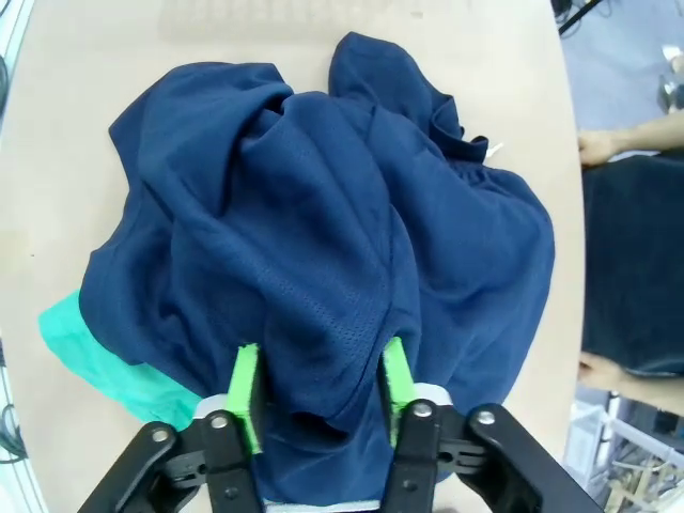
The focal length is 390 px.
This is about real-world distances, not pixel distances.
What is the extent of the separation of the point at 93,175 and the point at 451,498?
46.3 centimetres

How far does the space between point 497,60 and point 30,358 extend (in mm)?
539

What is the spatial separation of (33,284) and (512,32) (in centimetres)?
53.7

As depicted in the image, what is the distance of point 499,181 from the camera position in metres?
0.270

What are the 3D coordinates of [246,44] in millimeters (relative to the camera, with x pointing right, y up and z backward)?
(-83, 193, -293)

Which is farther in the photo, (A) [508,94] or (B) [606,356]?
(B) [606,356]

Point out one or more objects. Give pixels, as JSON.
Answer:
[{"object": "navy garment", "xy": [322, 224]}]

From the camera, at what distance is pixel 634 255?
1.398 ft

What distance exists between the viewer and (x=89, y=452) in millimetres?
281

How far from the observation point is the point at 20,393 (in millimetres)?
267

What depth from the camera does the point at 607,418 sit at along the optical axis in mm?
1457

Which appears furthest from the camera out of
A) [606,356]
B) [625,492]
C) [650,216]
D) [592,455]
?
[625,492]

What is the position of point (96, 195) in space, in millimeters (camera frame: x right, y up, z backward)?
(-205, 60, -277)

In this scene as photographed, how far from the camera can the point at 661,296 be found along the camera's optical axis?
0.385 m

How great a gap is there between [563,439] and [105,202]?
1.749 feet

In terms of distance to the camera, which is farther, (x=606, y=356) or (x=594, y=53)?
(x=594, y=53)

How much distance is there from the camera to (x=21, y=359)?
26.7 centimetres

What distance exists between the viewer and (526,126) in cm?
34.5
